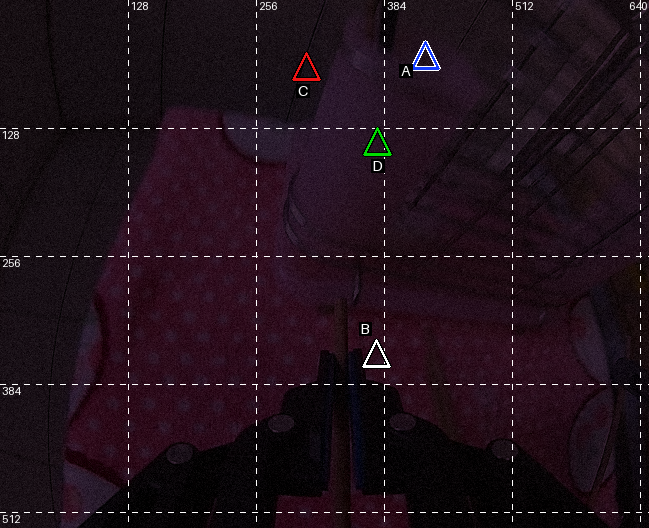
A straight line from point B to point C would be 84.1 centimetres long.
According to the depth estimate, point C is 78.8 centimetres from the camera.
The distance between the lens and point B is 21.7 centimetres.
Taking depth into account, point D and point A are 4.6 centimetres apart.
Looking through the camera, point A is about 11.3 centimetres away.
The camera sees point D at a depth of 12.2 centimetres.
